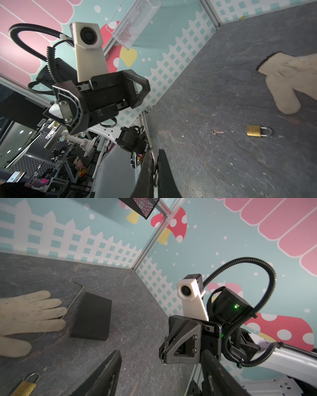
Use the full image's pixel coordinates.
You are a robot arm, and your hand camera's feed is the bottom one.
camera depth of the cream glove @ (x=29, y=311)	29.0 cm.
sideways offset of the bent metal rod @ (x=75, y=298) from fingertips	29.9 cm to the left.
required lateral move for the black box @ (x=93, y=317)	Left.
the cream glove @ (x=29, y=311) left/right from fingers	34.2 cm to the left.
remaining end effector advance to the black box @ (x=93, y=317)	23.9 cm.
